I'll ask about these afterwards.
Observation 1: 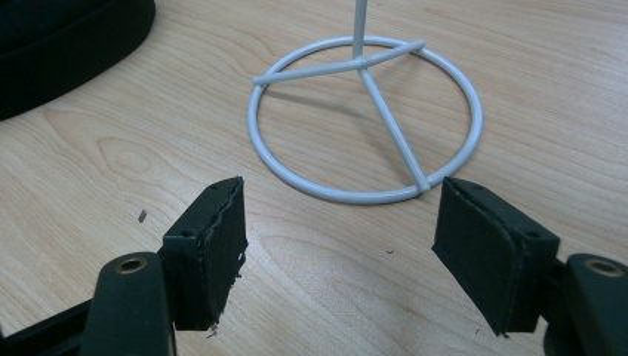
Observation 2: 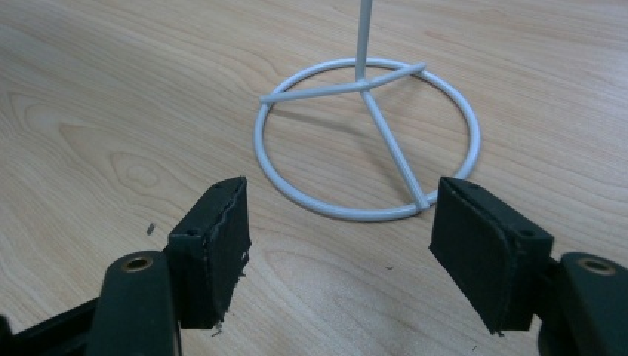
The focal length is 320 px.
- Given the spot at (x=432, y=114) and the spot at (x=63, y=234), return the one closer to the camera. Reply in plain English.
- The nearer to the camera, of the spot at (x=432, y=114) and the spot at (x=63, y=234), is the spot at (x=63, y=234).
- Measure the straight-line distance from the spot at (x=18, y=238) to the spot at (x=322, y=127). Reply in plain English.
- The estimated distance from the spot at (x=322, y=127) to the spot at (x=18, y=238) is 17.7 centimetres.
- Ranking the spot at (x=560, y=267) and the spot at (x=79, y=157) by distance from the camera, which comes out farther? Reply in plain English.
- Of the spot at (x=560, y=267) and the spot at (x=79, y=157), the one farther from the camera is the spot at (x=79, y=157).
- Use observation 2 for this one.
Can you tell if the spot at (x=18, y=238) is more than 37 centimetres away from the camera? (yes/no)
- No.
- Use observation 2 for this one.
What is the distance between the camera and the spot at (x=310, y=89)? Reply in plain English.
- The estimated depth of the spot at (x=310, y=89) from the camera is 19.7 centimetres.
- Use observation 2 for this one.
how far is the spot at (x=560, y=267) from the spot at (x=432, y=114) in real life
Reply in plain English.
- The distance separating the spot at (x=432, y=114) and the spot at (x=560, y=267) is roughly 15.3 centimetres.
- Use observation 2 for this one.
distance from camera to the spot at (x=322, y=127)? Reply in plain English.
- The image puts the spot at (x=322, y=127) at a depth of 20.3 centimetres.
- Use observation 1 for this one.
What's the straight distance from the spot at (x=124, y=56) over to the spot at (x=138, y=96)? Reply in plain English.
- distance from the spot at (x=124, y=56) to the spot at (x=138, y=96) is roughly 4.9 centimetres
